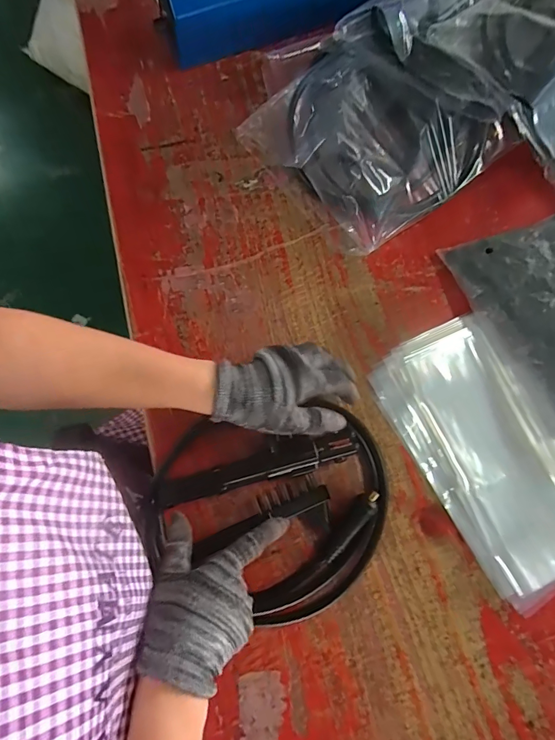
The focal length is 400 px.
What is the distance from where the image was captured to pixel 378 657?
0.390m

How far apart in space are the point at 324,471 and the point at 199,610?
0.176 m

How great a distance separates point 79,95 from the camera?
1.512 m

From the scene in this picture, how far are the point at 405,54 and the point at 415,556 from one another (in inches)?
22.62

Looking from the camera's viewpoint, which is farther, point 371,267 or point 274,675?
point 371,267

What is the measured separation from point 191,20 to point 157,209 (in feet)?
0.813

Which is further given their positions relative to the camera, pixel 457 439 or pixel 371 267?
pixel 371 267

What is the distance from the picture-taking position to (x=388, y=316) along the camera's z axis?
470 mm

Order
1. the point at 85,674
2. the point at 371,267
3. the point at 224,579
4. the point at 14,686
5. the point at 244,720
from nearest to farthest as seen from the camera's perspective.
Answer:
the point at 14,686 < the point at 85,674 < the point at 224,579 < the point at 244,720 < the point at 371,267

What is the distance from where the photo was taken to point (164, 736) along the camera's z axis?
0.293 metres

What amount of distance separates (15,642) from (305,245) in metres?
0.436

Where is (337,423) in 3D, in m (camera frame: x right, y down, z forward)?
(0.055, 0.049, 0.374)

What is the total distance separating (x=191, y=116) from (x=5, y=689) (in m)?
0.588

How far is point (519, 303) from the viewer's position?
0.429m

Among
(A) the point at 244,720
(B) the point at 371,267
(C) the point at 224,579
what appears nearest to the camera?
(C) the point at 224,579

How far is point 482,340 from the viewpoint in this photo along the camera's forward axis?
0.453 meters

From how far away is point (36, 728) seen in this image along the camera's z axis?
20.1 centimetres

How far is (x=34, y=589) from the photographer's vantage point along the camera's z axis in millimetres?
231

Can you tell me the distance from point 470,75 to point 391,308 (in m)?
0.315

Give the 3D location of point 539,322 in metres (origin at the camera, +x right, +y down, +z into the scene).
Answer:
(0.274, -0.050, 0.416)

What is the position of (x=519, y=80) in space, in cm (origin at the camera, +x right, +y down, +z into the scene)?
(29.2, -34.9, 47.4)

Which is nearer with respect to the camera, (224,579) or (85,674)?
(85,674)

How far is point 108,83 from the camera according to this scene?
55.4cm
